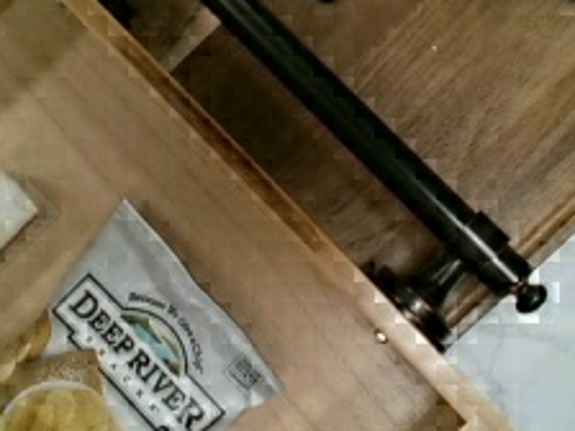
Can you tell me which is farther away, the handle @ (322,96) or the spot at pixel (322,165)?
spot at pixel (322,165)

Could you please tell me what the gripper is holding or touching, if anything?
No gripper fingers are visible in the photo, and nothing is seen being held.

I'd like the distance from the camera to the chip bag @ (103,386). Measure in cm.
39.7

The spot at pixel (345,283) is how far from the camera, in cm?
34.4

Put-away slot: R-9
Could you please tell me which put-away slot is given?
Slot R-9

How much is the distance from the spot at pixel (322,165) to the handle @ (322,96), in cm?
7.6

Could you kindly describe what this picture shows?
A tilted close-up view shows a silvery-white Deep River chip bag on light wood, beside a darker wooden panel with a long dark bar handle, and a pale marbled surface in the lower right corner.

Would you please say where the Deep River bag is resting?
The Deep River bag is lying on a light wooden surface that looks like the inside of an open drawer.

